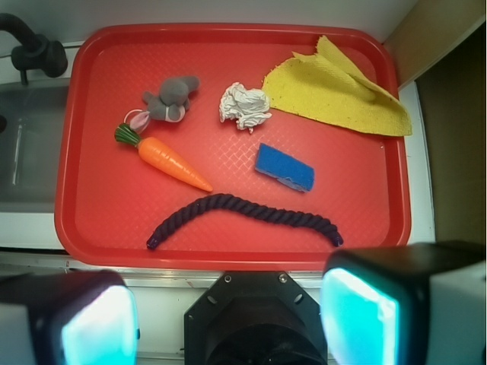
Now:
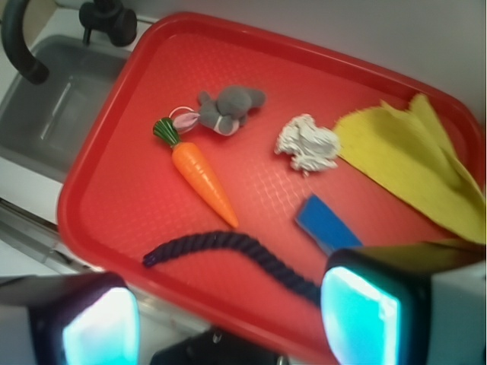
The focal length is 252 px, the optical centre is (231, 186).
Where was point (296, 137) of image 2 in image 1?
[232, 103]
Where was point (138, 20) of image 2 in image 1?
[66, 48]
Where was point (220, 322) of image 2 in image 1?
[226, 268]
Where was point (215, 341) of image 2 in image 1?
[228, 284]
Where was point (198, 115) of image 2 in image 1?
[148, 113]
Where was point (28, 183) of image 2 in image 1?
[22, 223]
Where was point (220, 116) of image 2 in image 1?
[167, 107]
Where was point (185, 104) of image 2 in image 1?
[134, 107]
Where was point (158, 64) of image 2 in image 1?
[97, 81]
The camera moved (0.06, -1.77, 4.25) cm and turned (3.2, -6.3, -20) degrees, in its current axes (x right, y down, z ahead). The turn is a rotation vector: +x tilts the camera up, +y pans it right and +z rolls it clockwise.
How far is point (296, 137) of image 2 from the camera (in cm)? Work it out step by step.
Match in image 1: (232, 103)
Lens distortion: small
Corrected for the turn = (232, 103) rotated by (-3.2, 6.3, 20) degrees = (285, 127)
Parallax in x = 285 - 296 = -11 px
Pixels from centre = 285 - 231 = 54 px
Depth = (focal length * move right - pixels from centre * move ahead) / parallax = (252 * 0.06 - 54 * 4.25) / (-11) = (15.12 - 229.5) / (-11) = -214.38 / (-11) = 19.5 cm
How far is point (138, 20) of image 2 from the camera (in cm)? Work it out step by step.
Match in image 1: (66, 48)
Lens distortion: too large to triangulate
Estimated depth ~ 27.0 cm
